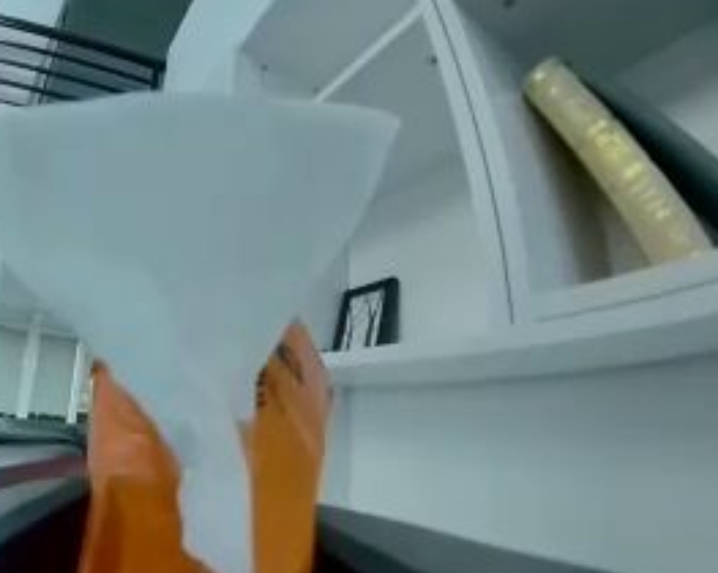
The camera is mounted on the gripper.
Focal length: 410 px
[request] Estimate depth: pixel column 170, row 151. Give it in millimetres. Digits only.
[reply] 66
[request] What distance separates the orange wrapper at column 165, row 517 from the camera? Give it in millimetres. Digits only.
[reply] 68
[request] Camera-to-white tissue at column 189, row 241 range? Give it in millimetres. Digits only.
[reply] 69
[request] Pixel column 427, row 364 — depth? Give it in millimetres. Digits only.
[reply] 387
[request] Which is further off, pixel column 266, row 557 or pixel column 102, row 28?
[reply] pixel column 102, row 28
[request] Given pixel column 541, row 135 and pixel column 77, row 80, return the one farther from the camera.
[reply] pixel column 77, row 80
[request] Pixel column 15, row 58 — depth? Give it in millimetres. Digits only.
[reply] 1865
